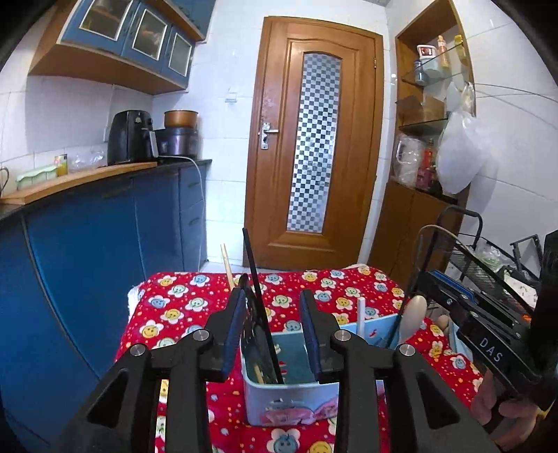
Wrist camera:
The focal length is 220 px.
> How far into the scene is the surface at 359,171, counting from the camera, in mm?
It's about 1323 mm away.
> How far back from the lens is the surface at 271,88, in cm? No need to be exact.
Its depth is about 114 cm.
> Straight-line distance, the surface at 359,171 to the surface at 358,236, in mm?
About 463 mm.
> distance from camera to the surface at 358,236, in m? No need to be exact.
Its depth is about 1.48 m.
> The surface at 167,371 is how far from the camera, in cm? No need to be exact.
Around 6 cm.
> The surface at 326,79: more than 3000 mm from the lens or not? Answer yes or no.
no
